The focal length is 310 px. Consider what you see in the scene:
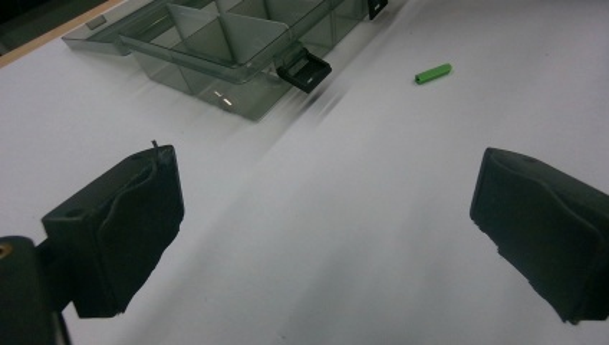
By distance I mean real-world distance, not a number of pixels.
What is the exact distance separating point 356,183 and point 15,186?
0.223 meters

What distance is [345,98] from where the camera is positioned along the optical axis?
209 millimetres

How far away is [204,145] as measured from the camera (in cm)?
20.2

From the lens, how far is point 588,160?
15.3cm

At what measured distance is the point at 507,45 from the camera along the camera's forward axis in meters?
0.219

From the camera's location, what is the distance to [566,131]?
16.5 cm

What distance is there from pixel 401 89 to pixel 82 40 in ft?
1.004

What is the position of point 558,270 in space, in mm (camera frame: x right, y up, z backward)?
(50, -19, -61)

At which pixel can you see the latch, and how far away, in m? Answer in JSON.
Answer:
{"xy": [306, 69], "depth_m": 0.200}

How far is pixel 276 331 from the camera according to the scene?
0.126 meters

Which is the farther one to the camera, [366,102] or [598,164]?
[366,102]

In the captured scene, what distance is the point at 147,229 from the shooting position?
0.075 meters

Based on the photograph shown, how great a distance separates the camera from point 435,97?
0.646 feet

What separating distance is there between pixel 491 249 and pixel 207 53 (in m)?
0.214

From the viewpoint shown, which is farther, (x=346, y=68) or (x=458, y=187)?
(x=346, y=68)

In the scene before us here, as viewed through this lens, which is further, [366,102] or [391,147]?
[366,102]

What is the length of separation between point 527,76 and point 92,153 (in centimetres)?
29.3

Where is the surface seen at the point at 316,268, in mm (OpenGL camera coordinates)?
(6, -43, -140)
